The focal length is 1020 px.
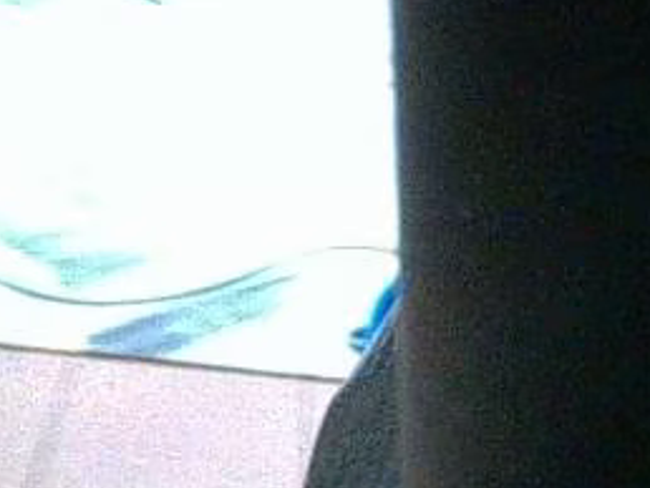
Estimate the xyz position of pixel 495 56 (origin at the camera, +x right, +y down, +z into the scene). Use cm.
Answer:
(1.1, -1.2, 6.6)

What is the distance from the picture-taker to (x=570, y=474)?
0.074 m

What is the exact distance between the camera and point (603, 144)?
0.064 metres

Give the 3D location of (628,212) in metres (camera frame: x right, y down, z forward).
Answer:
(0.020, -0.002, 0.065)

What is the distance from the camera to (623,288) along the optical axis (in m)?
0.068

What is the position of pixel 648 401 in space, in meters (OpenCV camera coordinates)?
(0.023, 0.011, 0.071)

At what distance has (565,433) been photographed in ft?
0.241

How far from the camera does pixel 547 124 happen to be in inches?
2.59

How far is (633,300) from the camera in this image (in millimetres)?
68

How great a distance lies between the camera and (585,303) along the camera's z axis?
0.228 ft

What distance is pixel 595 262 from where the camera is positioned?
68 mm

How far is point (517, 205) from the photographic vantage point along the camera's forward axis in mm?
70
